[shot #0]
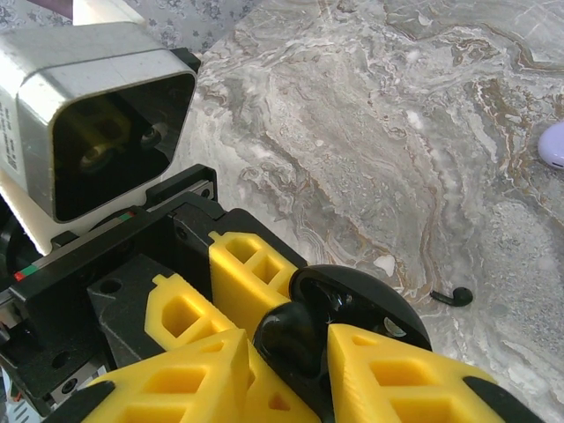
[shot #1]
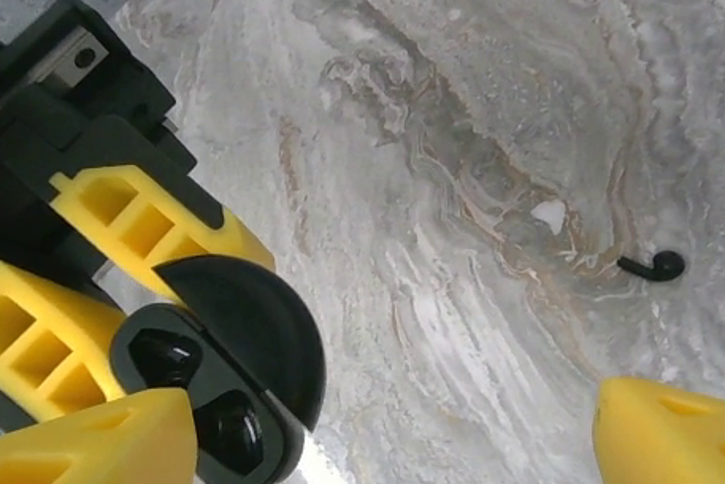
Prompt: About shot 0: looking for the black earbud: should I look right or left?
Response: right

